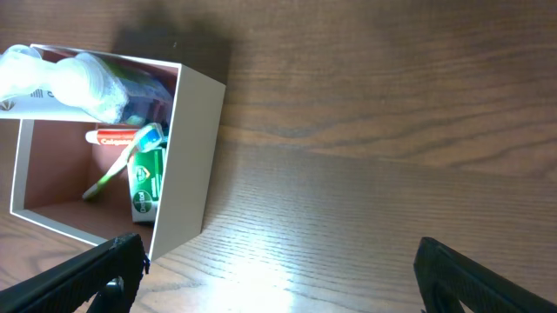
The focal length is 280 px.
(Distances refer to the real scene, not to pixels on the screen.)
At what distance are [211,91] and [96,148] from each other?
0.208 meters

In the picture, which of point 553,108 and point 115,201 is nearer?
point 553,108

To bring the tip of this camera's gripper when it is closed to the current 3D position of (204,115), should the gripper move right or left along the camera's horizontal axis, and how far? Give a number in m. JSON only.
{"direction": "left", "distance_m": 0.077}

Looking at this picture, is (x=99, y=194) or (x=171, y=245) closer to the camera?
(x=171, y=245)

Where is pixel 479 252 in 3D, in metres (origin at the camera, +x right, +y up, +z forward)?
(0.197, -0.095, 0.272)

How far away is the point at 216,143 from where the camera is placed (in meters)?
0.343

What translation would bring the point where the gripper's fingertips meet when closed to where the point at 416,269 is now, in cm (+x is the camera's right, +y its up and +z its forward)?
(4.8, -0.5, 0.1)

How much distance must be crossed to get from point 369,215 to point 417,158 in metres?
0.076

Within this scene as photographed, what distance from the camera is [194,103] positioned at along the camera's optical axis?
28.1cm

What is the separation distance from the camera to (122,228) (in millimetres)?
330

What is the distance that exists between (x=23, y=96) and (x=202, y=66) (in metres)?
0.175

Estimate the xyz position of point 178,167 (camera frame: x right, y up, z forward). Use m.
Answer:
(-0.095, -0.012, 0.277)

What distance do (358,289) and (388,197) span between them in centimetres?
10.6

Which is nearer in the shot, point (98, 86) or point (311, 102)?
point (98, 86)

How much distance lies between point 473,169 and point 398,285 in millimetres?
139

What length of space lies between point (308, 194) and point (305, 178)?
0.018 m

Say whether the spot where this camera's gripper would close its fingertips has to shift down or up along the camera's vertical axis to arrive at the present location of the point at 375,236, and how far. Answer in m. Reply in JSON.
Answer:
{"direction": "down", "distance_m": 0.051}

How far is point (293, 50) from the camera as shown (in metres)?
0.316

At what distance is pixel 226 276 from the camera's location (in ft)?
1.128

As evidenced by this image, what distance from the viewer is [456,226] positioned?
0.276m

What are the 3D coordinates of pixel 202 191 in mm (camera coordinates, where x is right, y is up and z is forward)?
(-87, -43, 336)

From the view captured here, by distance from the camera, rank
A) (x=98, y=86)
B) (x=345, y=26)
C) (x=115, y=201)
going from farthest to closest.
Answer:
1. (x=115, y=201)
2. (x=345, y=26)
3. (x=98, y=86)

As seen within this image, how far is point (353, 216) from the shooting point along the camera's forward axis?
0.302 m

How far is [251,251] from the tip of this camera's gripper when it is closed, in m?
0.254

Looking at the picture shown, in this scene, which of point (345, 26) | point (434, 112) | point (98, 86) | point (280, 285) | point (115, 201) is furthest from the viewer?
point (115, 201)

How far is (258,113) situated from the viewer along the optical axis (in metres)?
0.328

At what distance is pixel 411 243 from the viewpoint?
28.8 cm
